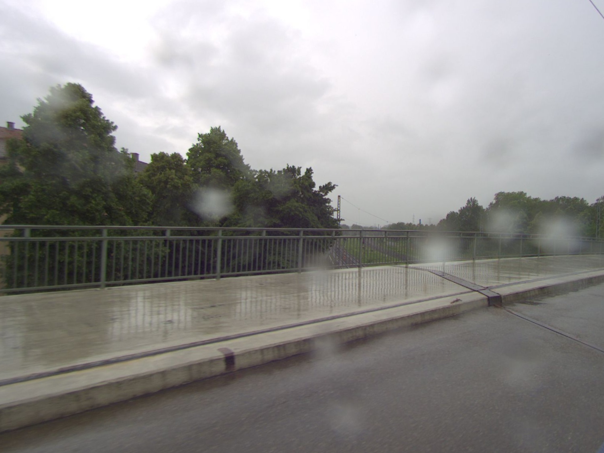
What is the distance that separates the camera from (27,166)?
2643 cm

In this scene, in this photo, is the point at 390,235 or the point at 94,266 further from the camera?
the point at 94,266

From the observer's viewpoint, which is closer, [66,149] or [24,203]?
[24,203]

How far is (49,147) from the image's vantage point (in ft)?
85.2

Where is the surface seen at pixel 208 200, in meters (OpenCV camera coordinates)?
(-10.55, -2.88, 45.50)

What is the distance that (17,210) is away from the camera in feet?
94.8

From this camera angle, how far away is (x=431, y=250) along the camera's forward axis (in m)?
14.7

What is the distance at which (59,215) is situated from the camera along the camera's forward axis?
85.4 feet

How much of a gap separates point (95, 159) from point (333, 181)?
20.0m

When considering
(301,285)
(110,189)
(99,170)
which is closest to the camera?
(301,285)

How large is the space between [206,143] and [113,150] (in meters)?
18.6

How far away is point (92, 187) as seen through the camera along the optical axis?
2731 centimetres

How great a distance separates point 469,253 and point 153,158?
31.8m

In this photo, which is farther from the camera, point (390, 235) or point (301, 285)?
point (390, 235)

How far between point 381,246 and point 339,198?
52.4m

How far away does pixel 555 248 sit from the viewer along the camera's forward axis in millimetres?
22683

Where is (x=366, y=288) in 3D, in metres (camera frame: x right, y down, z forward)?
(1.34, 1.24, 8.23)

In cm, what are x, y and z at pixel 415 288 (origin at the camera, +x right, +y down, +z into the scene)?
(239, 125, 831)

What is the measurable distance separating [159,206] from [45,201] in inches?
475

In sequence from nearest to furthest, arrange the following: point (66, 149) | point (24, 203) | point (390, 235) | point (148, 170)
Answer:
point (390, 235) → point (24, 203) → point (66, 149) → point (148, 170)

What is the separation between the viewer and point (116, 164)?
29988 mm

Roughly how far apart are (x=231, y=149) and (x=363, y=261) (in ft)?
126

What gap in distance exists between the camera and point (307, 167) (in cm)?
3732
